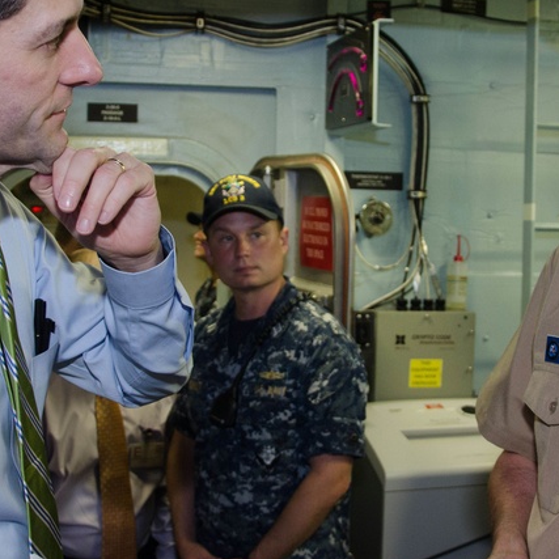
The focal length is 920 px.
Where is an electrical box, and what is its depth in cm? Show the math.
Pixel: (416, 352)
Edge pixels: (359, 347), (474, 358)
Size in pixels = sqrt((474 - 359)**2 + (358 - 347)**2) = 116 px
Physical size ~ 29.7 cm
Distance = focal length * physical size / size in pixels = 920 * 29.7 / 116 = 235.6 cm
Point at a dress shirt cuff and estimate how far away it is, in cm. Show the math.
Pixel: (145, 279)
Edge pixels: (114, 300), (176, 258)
Size in pixels = sqrt((176 - 114)**2 + (300 - 258)**2) = 75 px
Physical size ~ 7.9 cm
Distance = focal length * physical size / size in pixels = 920 * 7.9 / 75 = 96.9 cm
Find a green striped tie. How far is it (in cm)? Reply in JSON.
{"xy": [18, 392], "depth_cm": 86.5}
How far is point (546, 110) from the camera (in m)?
2.665
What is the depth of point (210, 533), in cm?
173.8
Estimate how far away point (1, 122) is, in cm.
85.1
